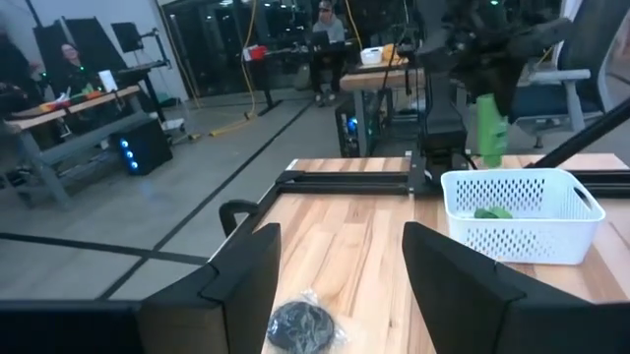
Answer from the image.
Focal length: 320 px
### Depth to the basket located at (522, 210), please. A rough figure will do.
About 0.6 m

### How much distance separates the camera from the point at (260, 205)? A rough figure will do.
About 0.7 m

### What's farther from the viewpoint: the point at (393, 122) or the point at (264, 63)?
The point at (264, 63)

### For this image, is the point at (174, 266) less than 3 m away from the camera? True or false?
True

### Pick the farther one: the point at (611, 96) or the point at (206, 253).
The point at (206, 253)

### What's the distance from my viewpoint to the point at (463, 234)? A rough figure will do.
About 0.5 m

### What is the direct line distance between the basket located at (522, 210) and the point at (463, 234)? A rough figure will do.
About 0.2 m

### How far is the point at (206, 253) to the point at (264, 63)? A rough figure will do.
About 3.4 m

